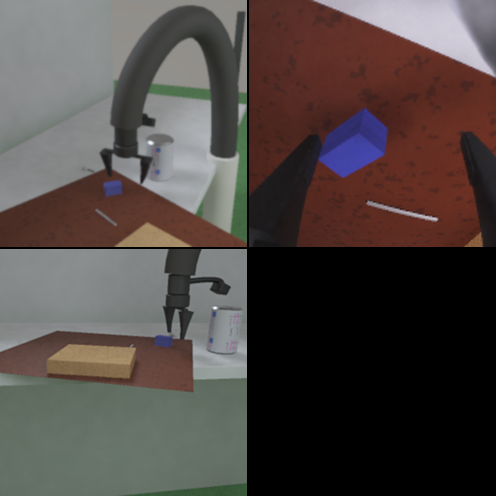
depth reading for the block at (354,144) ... 15.8 cm
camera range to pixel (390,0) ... 12.6 cm
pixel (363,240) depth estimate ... 29.5 cm
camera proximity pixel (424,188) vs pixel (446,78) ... pixel (446,78)
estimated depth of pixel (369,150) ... 15.9 cm
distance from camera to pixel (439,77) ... 15.1 cm
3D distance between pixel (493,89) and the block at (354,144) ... 9.3 cm
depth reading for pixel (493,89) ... 15.1 cm
